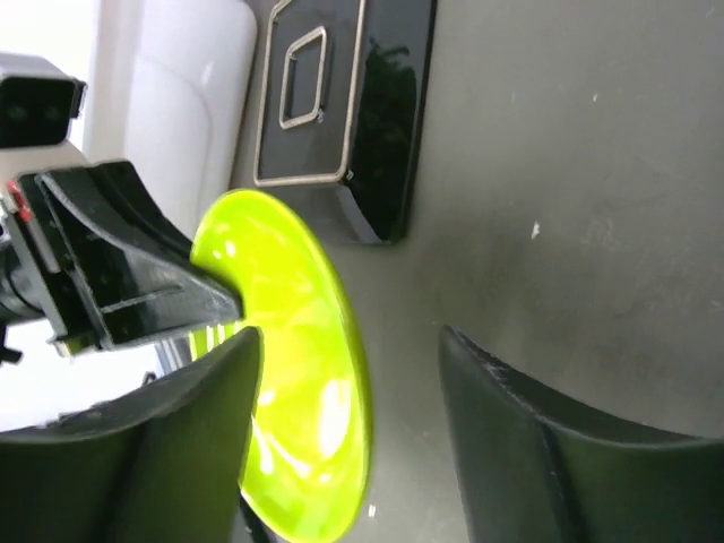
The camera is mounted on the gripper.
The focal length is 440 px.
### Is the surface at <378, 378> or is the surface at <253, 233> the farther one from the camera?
the surface at <378, 378>

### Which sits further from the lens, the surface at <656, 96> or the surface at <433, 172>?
the surface at <433, 172>

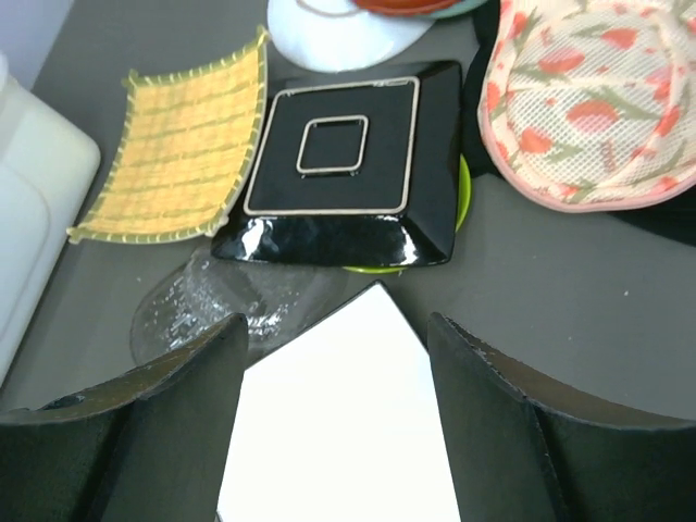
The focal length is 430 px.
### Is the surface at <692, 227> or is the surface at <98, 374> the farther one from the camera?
the surface at <98, 374>

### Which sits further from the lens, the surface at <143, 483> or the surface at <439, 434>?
the surface at <439, 434>

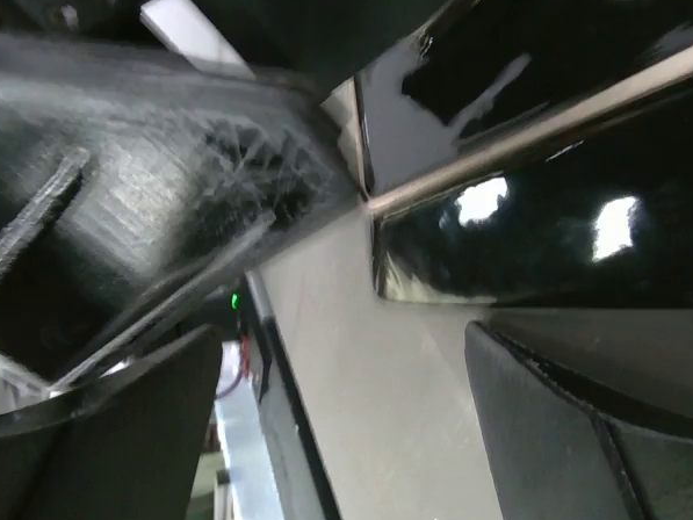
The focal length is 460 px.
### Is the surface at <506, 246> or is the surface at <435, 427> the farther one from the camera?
the surface at <435, 427>

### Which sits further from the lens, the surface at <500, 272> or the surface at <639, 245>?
the surface at <500, 272>

